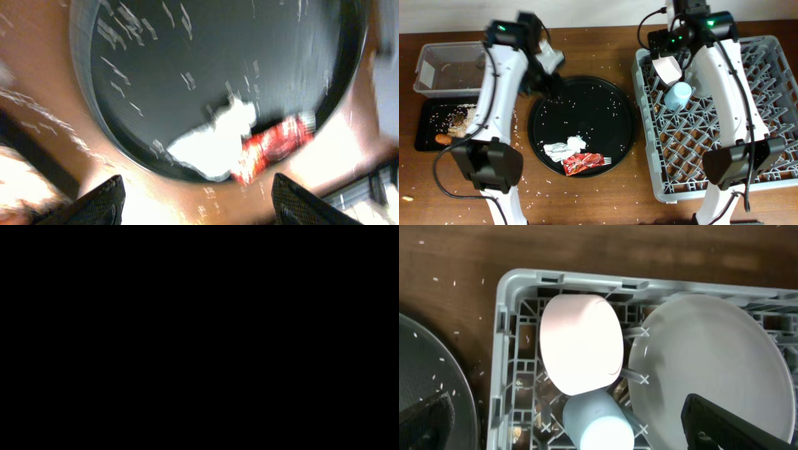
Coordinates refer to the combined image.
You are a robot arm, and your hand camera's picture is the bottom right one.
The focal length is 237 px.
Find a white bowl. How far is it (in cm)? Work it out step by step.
Pixel: (581, 345)
Opposite edges: (577, 294), (585, 392)
Size in the image = √((585 − 577)² + (392 − 294)²) = 98 px
Physical size ≈ 10.4 cm
Depth = focal length × physical size / size in the image = 237 × 10.4 / 98 = 25.2 cm
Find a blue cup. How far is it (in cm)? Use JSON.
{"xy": [599, 424], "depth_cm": 23.4}
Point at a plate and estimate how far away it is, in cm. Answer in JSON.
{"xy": [712, 369], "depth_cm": 23.0}
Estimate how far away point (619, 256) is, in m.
0.372
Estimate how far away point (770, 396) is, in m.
0.179
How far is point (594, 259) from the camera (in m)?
0.368
